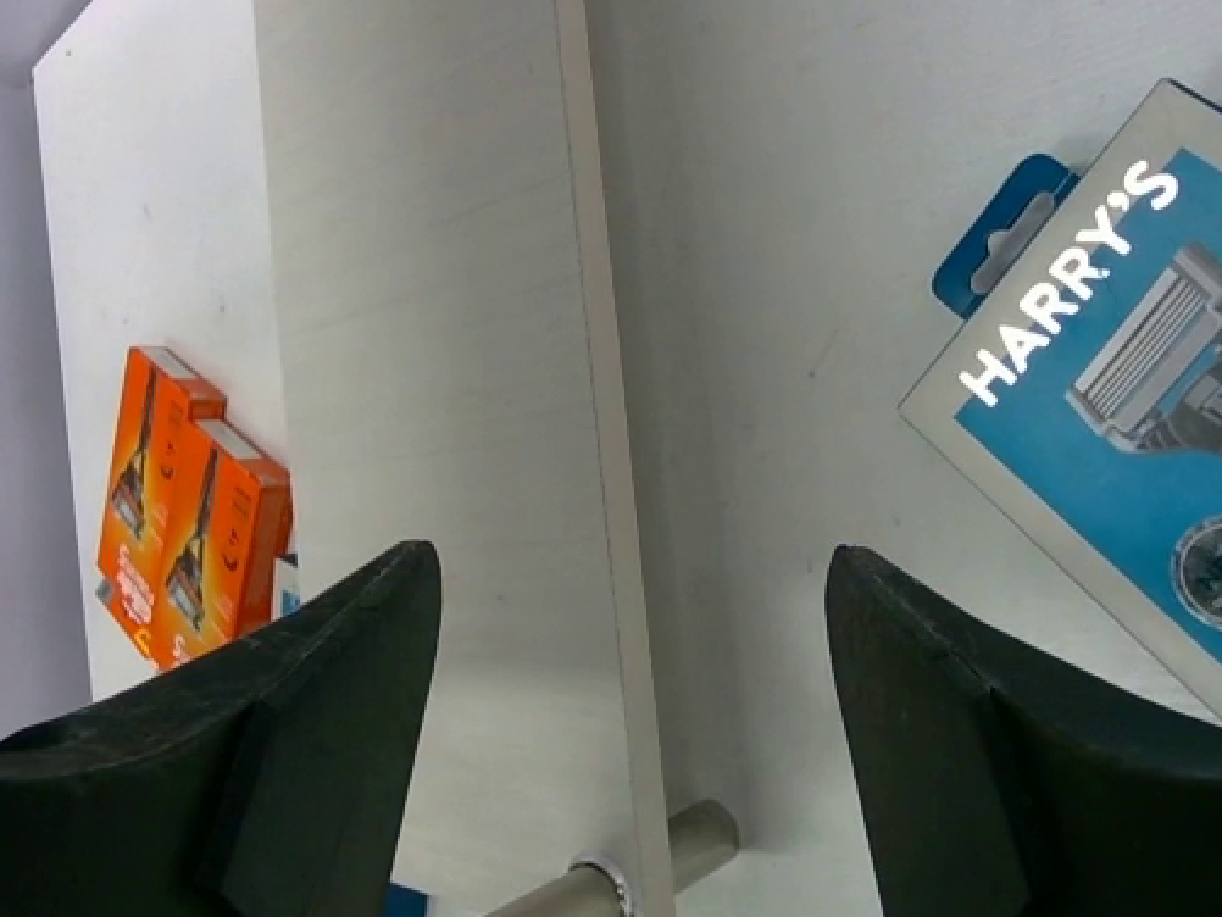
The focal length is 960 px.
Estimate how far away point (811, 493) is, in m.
0.34
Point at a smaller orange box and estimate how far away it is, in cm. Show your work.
Location: (164, 393)
Opposite edges: (133, 639), (180, 360)
Apparent size = √((180 - 133)² + (639 - 360)²) = 283 px
Real size ≈ 20.2 cm
Depth = focal length × real size / apparent size = 960 × 20.2 / 283 = 68.5 cm
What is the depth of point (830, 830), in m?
0.34
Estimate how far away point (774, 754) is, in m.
0.35
